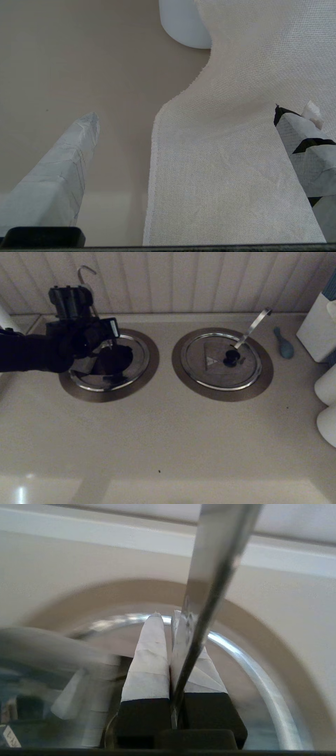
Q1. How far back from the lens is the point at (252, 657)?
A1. About 22.0 cm

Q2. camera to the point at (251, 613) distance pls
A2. About 23.8 cm

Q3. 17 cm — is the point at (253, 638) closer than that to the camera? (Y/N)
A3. N

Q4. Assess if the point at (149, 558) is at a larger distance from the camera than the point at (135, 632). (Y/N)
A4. Y

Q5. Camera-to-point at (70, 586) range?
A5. About 22.5 cm

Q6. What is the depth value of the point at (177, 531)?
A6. About 23.9 cm

